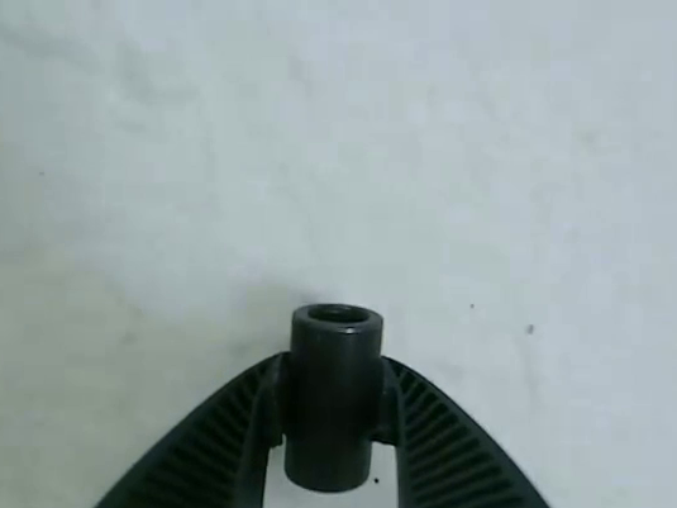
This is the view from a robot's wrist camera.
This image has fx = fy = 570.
<question>Could you tell me the width of the black sleeve located at <330, 403>? Roughly is fine. Write numbers in words.</question>
<answer>two centimetres</answer>
<question>What's the distance to the black sleeve located at <330, 403> from the camera position? Roughly is fine. Write numbers in words.</question>
<answer>twelve centimetres</answer>
<question>What is the maximum extent of the black sleeve located at <330, 403>? Roughly is fine. Write numbers in words.</question>
<answer>four centimetres</answer>
